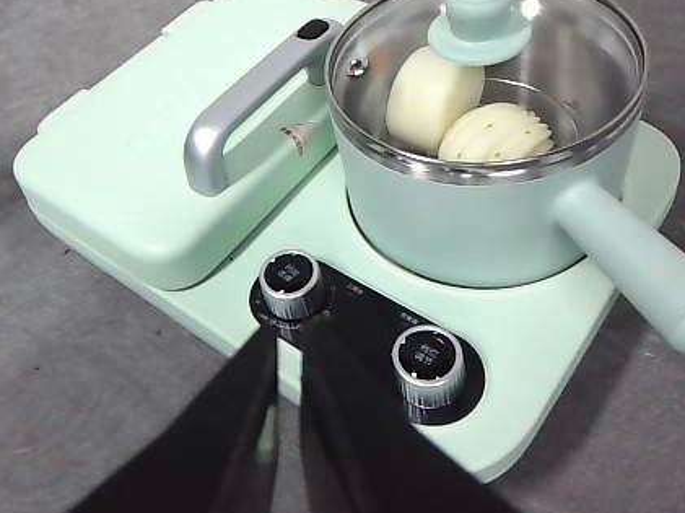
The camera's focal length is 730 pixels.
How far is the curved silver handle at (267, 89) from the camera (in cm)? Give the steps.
Physical span ≈ 13.3 cm
Edges: (187, 178), (332, 20)
Span in the image = √((332 − 187)² + (178 − 20)²) = 214 px
Depth = focal length × physical span ÷ span in the image = 730 × 13.3 ÷ 214 = 45.4 cm
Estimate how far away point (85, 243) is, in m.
0.449
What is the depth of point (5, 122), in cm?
65.0
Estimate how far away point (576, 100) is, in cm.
39.3
